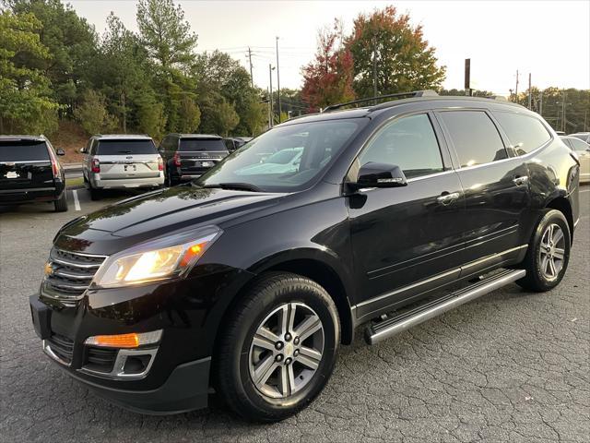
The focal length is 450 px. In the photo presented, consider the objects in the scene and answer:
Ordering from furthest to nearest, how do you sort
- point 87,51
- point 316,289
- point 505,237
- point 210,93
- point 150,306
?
point 210,93
point 87,51
point 505,237
point 316,289
point 150,306

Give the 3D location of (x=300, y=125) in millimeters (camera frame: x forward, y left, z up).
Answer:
(3725, -50, 789)

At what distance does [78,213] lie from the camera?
10.1 m

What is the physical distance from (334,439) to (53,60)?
48.8 m

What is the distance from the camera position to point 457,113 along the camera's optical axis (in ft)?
12.2

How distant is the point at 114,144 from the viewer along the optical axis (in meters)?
11.5

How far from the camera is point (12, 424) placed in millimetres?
2514

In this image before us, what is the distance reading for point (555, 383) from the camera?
2818 millimetres

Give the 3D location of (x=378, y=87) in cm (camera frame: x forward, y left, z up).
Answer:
(4219, -782, 1257)

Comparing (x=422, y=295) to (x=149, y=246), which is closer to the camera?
(x=149, y=246)

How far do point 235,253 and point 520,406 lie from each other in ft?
6.09

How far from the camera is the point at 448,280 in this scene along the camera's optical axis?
3.41m

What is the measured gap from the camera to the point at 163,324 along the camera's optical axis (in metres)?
2.12

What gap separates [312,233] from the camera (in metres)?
2.57

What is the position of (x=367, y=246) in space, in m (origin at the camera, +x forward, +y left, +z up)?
(2.83, -0.45, -0.16)

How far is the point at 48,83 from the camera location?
28.2 meters

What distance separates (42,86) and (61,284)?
29.0m

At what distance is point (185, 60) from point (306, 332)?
4991 centimetres

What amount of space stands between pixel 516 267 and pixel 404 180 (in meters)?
2.12

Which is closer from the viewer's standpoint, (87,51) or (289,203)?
(289,203)

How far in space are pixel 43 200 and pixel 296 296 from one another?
8869mm

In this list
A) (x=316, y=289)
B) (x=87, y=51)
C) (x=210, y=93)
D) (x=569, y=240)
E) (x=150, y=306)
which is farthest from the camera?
(x=210, y=93)

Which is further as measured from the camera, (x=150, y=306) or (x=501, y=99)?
(x=501, y=99)
